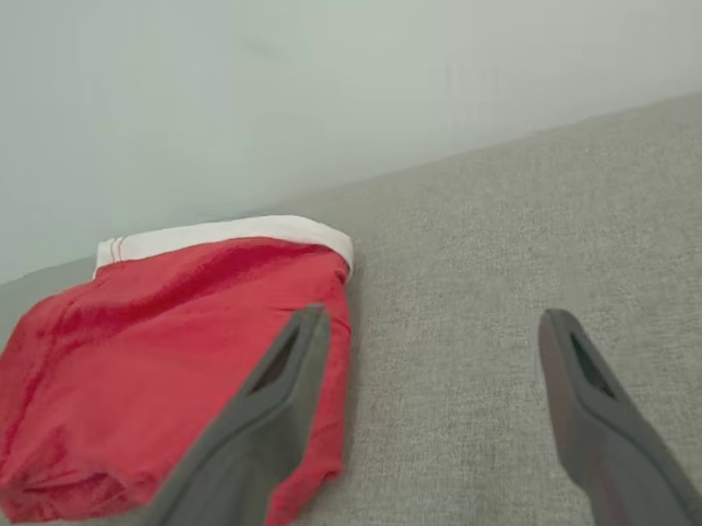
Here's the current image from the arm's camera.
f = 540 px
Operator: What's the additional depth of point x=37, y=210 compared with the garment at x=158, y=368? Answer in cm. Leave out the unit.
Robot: 55.0
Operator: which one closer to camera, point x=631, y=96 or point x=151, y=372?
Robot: point x=151, y=372
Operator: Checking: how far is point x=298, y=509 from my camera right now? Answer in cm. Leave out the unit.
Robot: 19.6
